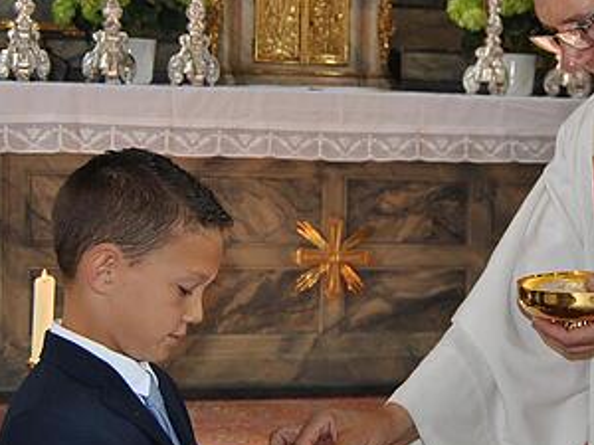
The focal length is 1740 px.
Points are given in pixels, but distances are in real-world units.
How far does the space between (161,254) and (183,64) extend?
4659 mm

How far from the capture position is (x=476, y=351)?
3.16 metres

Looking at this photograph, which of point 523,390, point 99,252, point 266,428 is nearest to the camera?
point 99,252

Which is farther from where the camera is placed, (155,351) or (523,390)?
(523,390)

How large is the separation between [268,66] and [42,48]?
3.24 feet

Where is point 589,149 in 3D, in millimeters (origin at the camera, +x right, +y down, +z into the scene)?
(554, -139, 3297)

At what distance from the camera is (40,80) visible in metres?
6.88

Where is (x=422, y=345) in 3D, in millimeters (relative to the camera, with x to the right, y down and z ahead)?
(522, 510, 7208)

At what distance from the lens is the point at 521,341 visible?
3191 mm

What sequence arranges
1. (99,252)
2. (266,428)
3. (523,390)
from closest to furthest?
(99,252)
(523,390)
(266,428)

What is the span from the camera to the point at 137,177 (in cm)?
243

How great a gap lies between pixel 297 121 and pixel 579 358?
3807 mm

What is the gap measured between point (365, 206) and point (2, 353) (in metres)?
1.57

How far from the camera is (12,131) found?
21.2 ft

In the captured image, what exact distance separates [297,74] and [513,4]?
989 millimetres

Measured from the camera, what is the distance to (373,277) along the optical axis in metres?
7.14

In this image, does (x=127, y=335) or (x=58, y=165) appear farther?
(x=58, y=165)

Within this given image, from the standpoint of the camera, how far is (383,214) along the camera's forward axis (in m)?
7.13

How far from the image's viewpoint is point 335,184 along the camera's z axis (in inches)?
277

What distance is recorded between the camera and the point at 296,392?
276 inches

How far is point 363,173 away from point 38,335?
3010 millimetres

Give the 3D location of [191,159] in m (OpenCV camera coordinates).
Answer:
(-0.42, -0.25, 6.86)

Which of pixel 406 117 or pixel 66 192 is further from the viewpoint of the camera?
pixel 406 117
